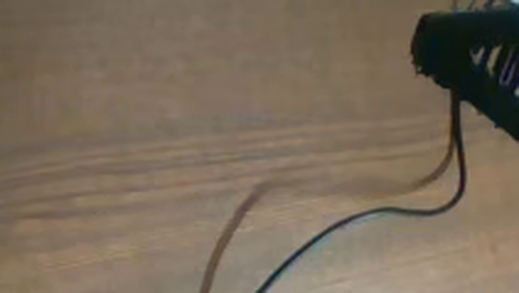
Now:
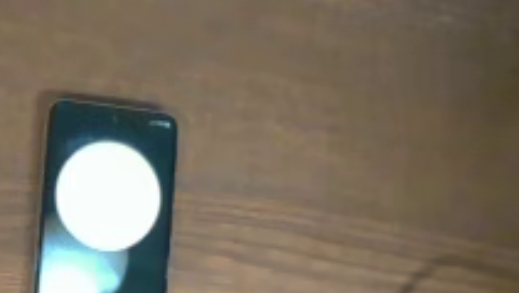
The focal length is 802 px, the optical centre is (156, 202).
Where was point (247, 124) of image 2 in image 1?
[15, 84]
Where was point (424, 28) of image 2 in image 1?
out of view
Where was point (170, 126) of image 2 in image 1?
out of view
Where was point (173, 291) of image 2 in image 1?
out of view
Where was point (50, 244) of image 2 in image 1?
out of view
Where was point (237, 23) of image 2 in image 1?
out of view
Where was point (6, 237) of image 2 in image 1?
out of view
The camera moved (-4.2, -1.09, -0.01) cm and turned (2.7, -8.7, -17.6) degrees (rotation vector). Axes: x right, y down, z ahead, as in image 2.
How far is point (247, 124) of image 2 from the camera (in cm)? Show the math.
Match in image 1: (15, 84)
Lens distortion: small
Corrected for the turn = (15, 84) rotated by (-2.7, 8.7, 17.6) degrees = (172, 105)
Shift in x = 172 - 247 = -75 px
Pixels from centre = 172 - 156 = 16 px
Depth = (focal length × move right - pixels from centre × move ahead) / shift = (802 × (-4.2) - 16 × (-0.01)) / (-75) = (-3368.4 - (-0.16)) / (-75) = -3368.24 / (-75) = 44.9 cm
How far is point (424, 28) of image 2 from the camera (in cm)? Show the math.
Match in image 1: out of view, so can't triangulate
Depth ≈ 49.7 cm
